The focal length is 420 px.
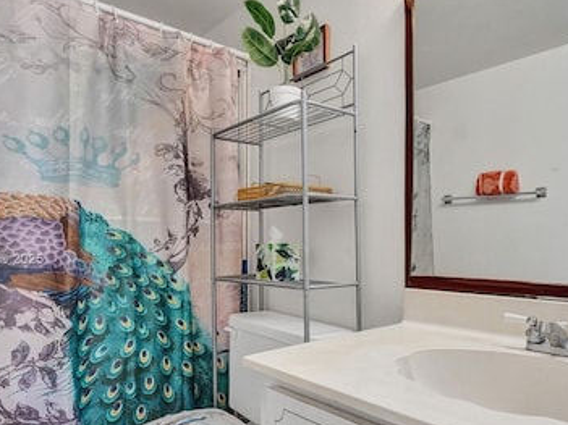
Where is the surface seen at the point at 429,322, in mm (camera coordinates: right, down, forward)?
(425, 320, 1123)

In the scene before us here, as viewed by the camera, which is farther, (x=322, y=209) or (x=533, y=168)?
(x=322, y=209)

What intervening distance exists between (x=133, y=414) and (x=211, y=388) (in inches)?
12.3

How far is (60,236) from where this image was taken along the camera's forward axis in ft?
5.29

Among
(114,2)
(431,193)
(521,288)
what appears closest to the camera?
(521,288)

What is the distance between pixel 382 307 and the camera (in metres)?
1.32

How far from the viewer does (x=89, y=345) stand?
1.59 metres

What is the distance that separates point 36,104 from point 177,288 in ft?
2.63

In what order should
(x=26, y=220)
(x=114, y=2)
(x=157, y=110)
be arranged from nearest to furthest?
(x=26, y=220), (x=157, y=110), (x=114, y=2)

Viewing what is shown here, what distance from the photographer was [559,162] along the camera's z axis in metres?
0.92

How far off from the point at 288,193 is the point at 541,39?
2.70ft

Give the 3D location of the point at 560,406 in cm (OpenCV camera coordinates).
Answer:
(58, 41, 74)

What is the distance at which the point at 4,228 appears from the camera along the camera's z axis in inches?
60.6

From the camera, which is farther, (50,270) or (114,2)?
(114,2)

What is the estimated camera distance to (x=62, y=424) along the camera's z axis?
1533 millimetres

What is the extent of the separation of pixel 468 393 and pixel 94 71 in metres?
1.69

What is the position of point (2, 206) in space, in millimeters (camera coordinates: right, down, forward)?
(-893, -5, 1545)

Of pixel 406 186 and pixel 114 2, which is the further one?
pixel 114 2

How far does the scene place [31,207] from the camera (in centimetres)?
158

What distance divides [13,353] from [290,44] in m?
1.39

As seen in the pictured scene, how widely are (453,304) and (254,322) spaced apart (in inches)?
30.8

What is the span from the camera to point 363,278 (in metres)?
1.39

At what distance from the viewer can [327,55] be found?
5.28ft
